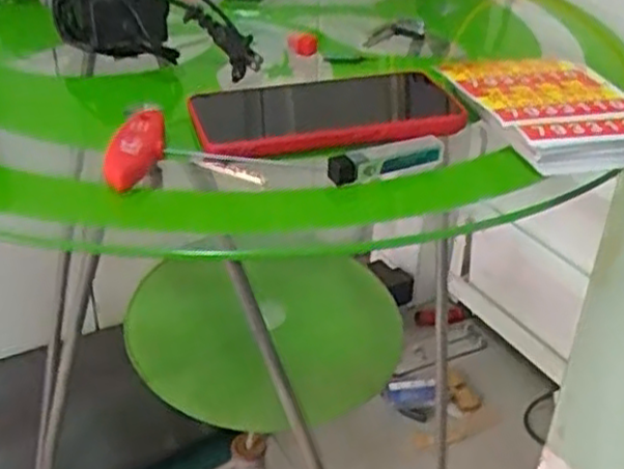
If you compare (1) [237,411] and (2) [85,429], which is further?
(2) [85,429]

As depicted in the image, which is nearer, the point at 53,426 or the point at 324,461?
the point at 53,426

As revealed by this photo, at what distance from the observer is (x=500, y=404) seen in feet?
3.97

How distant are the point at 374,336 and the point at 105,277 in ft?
1.66

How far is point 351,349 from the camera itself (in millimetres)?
842

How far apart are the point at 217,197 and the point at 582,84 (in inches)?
10.36

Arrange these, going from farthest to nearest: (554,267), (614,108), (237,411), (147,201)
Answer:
1. (554,267)
2. (237,411)
3. (614,108)
4. (147,201)

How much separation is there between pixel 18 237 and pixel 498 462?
35.53 inches

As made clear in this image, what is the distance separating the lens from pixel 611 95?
19.70 inches

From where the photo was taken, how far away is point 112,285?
1.20 meters

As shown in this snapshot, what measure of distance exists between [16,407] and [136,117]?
77.9cm

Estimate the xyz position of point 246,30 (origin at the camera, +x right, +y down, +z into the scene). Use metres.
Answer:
(-0.048, -0.149, 0.574)

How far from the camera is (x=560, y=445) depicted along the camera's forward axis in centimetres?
99.4

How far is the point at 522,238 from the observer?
4.111 ft

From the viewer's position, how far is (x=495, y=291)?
1323 millimetres

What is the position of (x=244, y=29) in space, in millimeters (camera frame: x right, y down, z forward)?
(-49, -150, 574)

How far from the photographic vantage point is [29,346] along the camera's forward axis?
1.15 meters

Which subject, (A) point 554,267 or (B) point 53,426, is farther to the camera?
(A) point 554,267

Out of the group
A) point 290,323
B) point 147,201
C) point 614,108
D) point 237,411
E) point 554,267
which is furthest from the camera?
point 554,267

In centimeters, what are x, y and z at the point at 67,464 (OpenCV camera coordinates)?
(-32.0, 30.2, 104.4)

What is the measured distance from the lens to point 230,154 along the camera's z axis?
0.44m

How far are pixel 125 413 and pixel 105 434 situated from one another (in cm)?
3.7

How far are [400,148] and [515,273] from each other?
0.90 metres
